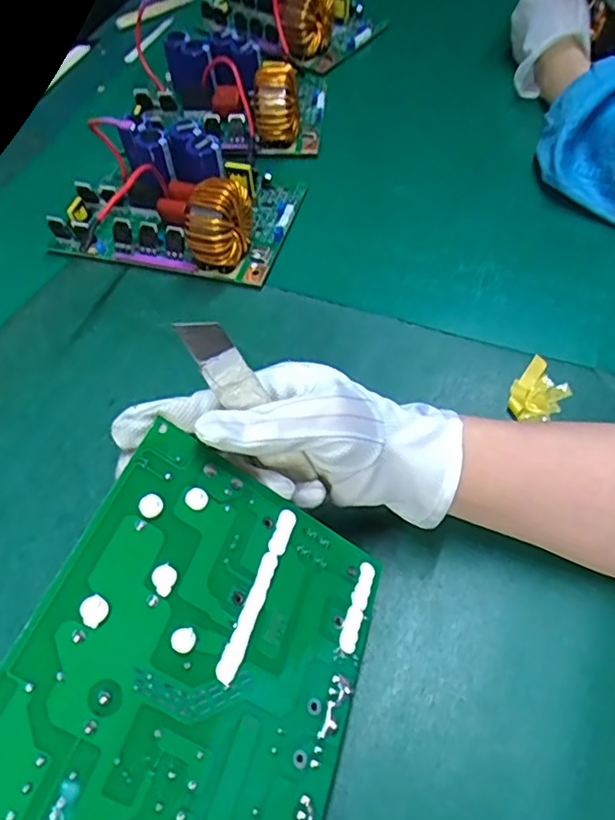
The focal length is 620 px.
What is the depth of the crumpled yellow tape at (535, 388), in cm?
42.9
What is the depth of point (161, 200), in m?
0.488
